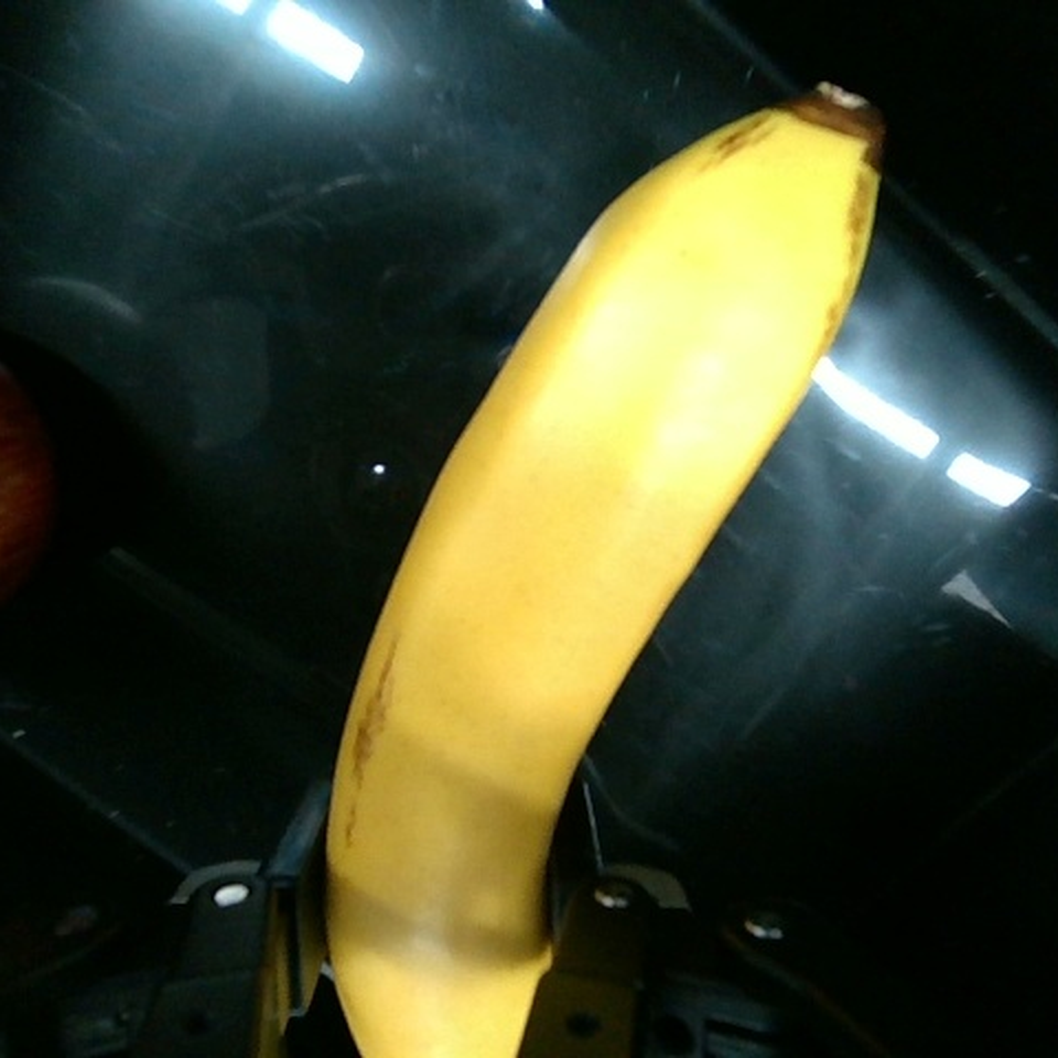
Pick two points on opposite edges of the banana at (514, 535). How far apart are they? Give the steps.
True span ≈ 3.5 cm
Edges: (430, 498), (668, 604)
Apparent span = √((668 - 430)² + (604 - 498)²) = 261 px
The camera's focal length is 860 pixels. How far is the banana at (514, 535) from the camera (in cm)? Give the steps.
Depth = focal length × true span / apparent span = 860 × 3.5 / 261 = 11.5 cm
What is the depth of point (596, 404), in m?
0.10
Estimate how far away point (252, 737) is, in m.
0.20
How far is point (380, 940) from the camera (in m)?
0.13
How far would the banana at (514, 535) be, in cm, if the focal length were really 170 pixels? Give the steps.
Depth = focal length × true span / apparent span = 170 × 3.5 / 261 = 2.3 cm
